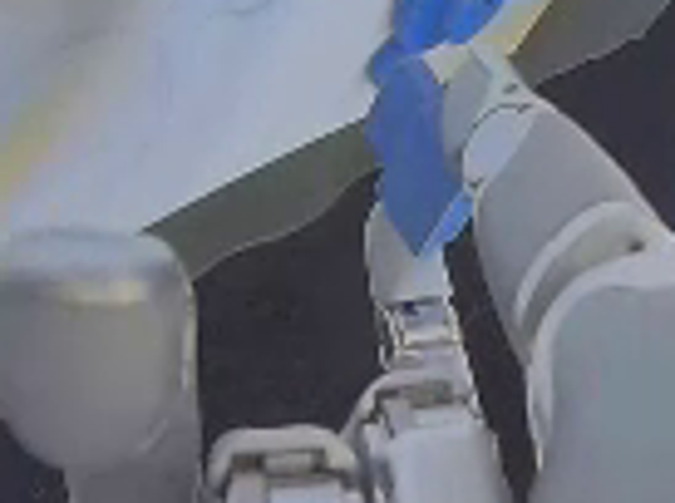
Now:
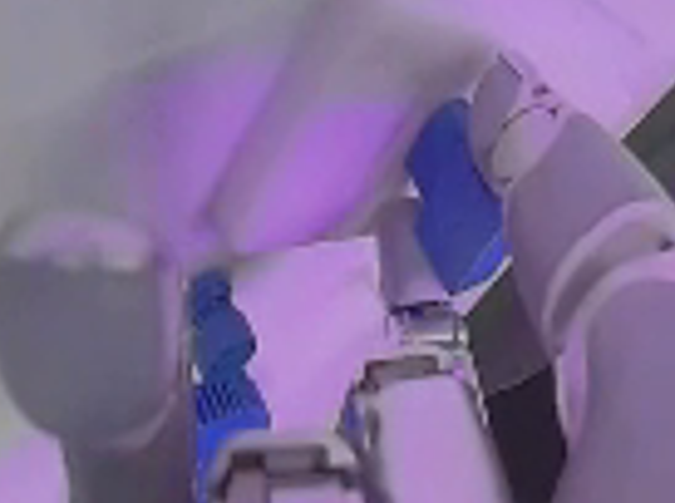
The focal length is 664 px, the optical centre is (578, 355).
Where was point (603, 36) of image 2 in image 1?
out of view
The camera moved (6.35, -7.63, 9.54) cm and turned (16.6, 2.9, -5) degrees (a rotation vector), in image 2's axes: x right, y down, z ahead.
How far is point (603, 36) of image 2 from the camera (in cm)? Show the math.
In image 1: out of view, so can't triangulate
Depth by eye ~ 15.9 cm
